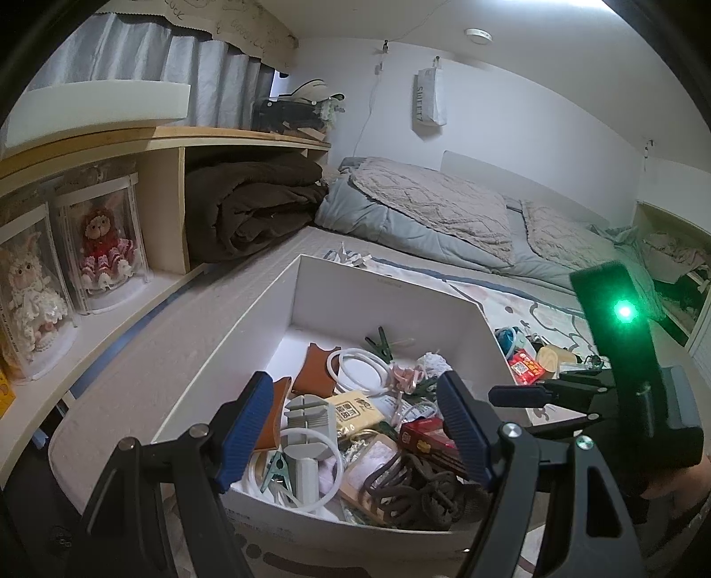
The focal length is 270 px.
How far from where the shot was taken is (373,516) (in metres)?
0.179

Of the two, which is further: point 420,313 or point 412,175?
point 412,175

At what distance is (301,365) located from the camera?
1.140 ft

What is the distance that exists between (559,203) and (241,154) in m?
1.518

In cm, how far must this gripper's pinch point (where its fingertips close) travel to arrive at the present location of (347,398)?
16.7

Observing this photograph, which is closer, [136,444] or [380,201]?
[136,444]

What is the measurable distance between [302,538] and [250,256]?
0.623 meters

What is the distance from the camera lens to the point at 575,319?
0.630 meters

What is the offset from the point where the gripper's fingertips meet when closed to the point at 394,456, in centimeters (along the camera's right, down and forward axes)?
(3.7, 9.9, 8.4)

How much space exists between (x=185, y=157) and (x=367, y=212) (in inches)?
24.07

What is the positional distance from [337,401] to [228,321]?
25.1cm

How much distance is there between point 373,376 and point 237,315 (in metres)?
0.252

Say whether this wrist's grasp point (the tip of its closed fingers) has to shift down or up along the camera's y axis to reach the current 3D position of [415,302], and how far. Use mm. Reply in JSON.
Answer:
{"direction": "up", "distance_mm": 39}

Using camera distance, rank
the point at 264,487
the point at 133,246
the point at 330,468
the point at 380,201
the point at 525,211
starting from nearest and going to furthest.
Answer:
the point at 264,487 → the point at 330,468 → the point at 133,246 → the point at 380,201 → the point at 525,211

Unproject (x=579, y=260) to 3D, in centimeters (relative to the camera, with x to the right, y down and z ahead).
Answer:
(99.4, -19.9, 88.2)

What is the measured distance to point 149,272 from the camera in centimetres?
43.9

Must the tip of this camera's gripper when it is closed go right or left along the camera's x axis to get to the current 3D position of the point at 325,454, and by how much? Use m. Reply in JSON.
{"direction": "left", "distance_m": 0.024}

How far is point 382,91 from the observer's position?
3.369 feet

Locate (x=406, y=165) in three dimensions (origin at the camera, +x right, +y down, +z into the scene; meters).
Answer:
(0.233, -0.614, 1.069)

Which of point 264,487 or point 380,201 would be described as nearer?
point 264,487

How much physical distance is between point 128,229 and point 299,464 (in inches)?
18.36

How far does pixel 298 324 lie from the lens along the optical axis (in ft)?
1.361

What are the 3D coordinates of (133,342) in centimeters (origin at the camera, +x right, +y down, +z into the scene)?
(-34.4, 5.8, 32.3)

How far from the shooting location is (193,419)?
0.491 ft

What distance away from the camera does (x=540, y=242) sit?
0.938 m

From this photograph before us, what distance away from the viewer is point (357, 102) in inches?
42.36

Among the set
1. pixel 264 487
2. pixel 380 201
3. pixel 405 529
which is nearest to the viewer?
pixel 405 529
